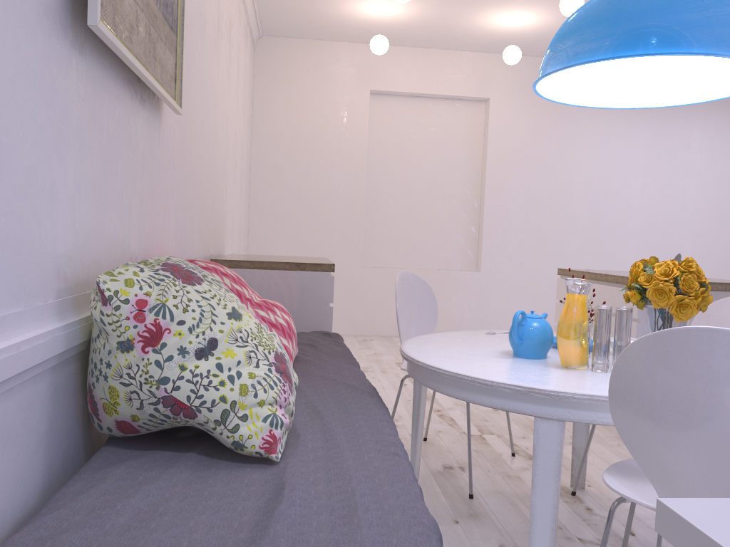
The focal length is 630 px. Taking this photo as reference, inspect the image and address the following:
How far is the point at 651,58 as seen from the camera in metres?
1.85

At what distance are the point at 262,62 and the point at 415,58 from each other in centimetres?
152

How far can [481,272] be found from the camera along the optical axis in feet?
21.5

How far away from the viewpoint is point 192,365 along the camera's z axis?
137cm

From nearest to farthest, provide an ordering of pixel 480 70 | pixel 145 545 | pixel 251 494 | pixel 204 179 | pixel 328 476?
pixel 145 545 < pixel 251 494 < pixel 328 476 < pixel 204 179 < pixel 480 70

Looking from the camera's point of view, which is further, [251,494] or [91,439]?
[91,439]

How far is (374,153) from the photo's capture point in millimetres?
6500

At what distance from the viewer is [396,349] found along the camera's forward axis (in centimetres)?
572

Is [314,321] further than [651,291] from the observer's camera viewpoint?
Yes

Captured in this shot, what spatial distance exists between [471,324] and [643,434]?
527 centimetres

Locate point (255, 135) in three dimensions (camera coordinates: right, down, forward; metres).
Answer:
(-1.08, -1.36, 6.23)

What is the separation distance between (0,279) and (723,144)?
7.34 metres

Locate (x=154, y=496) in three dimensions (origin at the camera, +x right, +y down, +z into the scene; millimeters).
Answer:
(-395, 419, 1186)

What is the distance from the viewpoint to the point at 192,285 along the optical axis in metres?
1.49

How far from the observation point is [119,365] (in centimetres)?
135

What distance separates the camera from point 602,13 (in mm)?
1483

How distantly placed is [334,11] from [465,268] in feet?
9.38

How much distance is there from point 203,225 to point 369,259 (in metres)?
3.37

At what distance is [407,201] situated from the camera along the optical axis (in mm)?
6564

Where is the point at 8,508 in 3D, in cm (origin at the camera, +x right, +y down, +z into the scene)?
(-64, 42, 113)

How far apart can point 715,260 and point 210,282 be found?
6.70 meters

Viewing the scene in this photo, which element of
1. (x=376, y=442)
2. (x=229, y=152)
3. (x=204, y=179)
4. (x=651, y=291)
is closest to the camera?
(x=376, y=442)

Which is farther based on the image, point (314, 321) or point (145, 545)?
point (314, 321)
